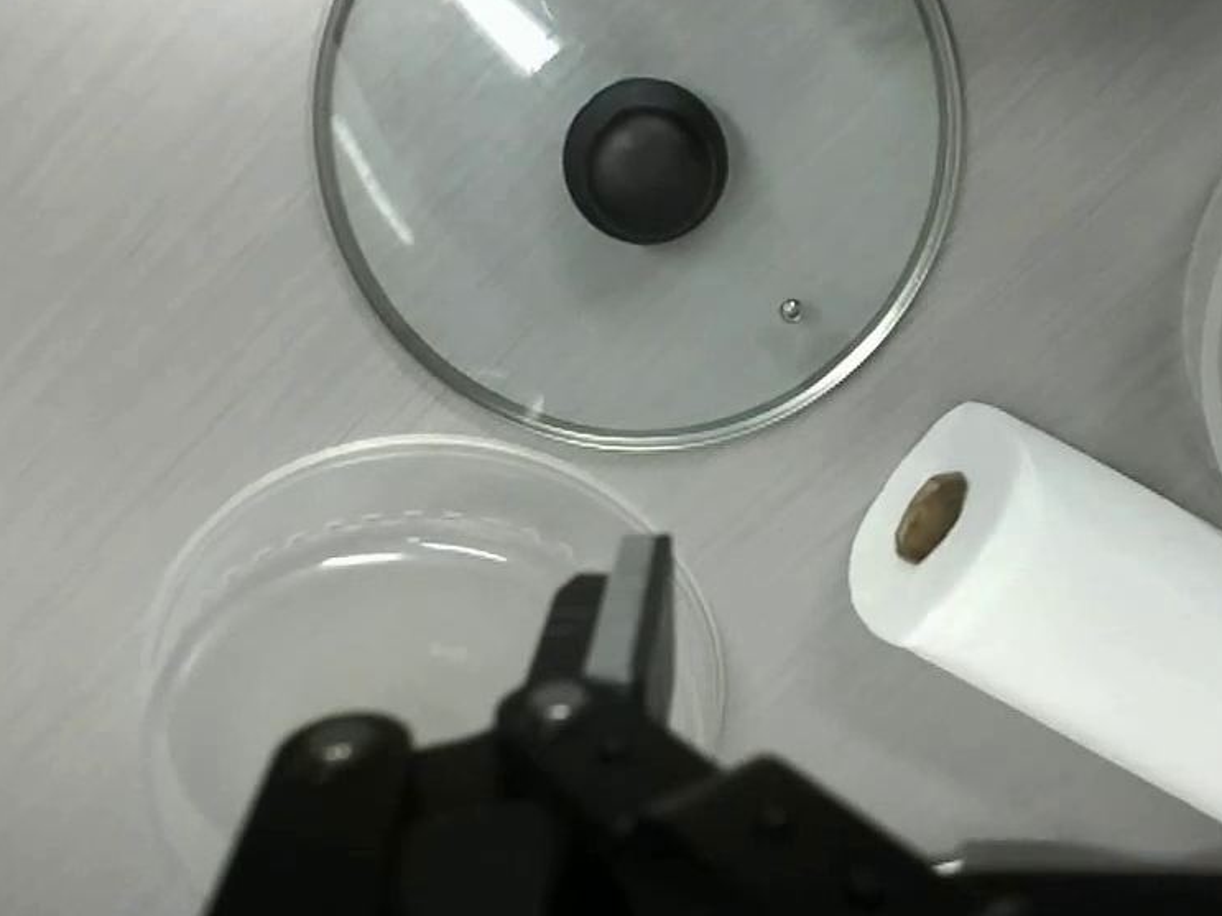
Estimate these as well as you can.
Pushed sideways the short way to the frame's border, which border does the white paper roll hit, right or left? right
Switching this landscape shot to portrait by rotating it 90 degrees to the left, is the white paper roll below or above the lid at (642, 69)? above
